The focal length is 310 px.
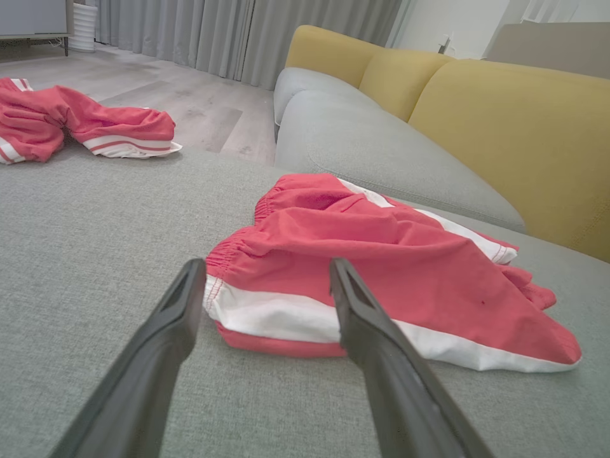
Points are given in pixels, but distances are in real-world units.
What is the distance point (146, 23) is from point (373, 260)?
13.079 feet

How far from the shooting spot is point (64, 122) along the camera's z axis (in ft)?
0.982

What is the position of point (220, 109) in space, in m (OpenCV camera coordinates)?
(-0.595, -0.842, 2.155)

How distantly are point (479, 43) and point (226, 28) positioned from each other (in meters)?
2.475

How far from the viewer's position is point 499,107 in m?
1.058

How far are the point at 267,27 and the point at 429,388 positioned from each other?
3.819 metres

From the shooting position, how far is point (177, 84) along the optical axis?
8.083 feet

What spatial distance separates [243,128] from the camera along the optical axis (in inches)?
75.08

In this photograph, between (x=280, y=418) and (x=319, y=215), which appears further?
(x=319, y=215)

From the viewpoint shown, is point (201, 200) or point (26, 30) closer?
point (201, 200)

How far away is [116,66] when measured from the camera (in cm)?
242.0

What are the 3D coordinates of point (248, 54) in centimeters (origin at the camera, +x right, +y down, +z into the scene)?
(-60.1, -186.4, 332.0)

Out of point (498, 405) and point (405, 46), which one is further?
point (405, 46)

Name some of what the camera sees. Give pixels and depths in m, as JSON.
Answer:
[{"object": "garment", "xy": [399, 254], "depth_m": 0.215}]

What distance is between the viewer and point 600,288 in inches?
16.54

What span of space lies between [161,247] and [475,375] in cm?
23.9

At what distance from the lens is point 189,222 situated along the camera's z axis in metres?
0.257

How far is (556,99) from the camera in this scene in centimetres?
86.7
